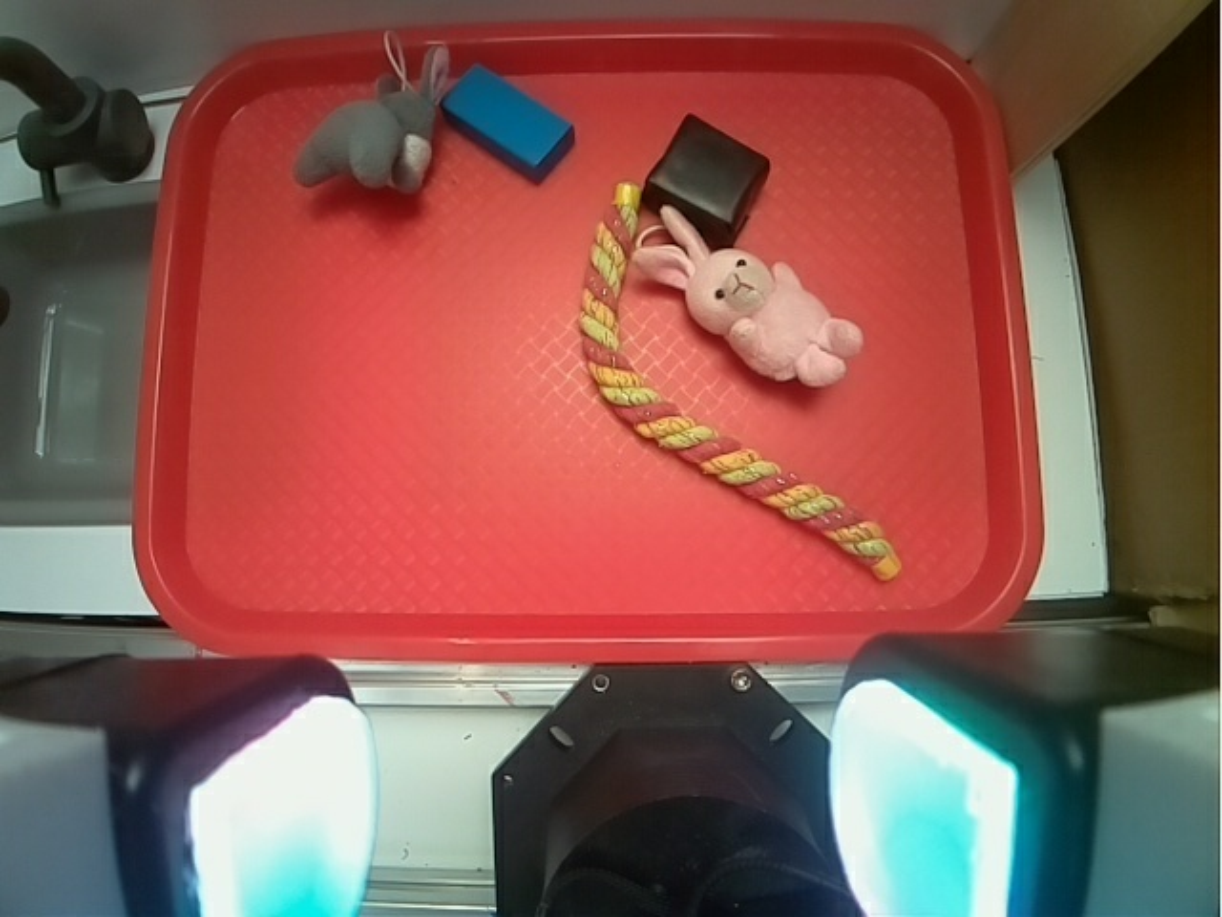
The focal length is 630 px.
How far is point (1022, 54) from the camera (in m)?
0.272
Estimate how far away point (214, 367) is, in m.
0.303
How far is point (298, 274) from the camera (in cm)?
30.6
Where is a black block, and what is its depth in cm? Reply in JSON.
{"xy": [707, 172], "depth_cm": 28.0}
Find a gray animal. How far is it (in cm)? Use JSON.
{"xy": [373, 140], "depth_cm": 25.9}
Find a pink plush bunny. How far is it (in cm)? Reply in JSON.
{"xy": [764, 308], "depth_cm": 26.5}
